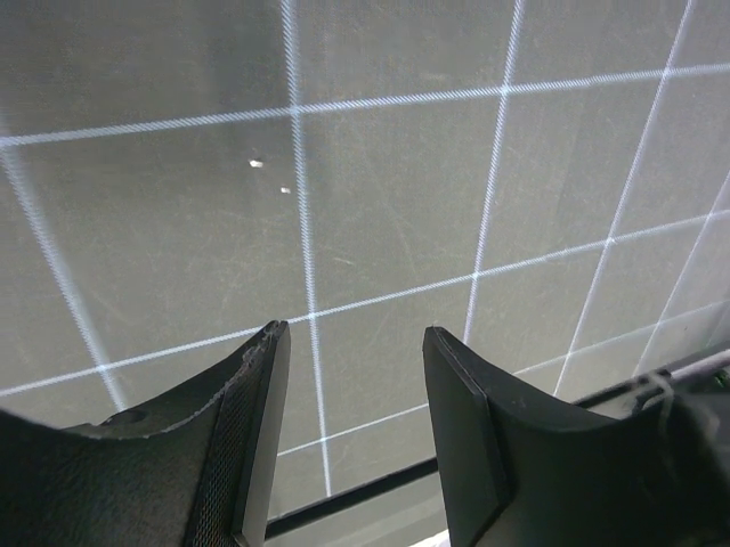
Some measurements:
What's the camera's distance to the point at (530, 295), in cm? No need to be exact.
roughly 31 centimeters
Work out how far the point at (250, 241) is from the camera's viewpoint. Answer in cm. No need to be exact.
roughly 21 centimeters
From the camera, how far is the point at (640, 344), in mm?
roughly 408 millimeters
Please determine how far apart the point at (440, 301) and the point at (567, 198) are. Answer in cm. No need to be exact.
roughly 10 centimeters
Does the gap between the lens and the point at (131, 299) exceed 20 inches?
no
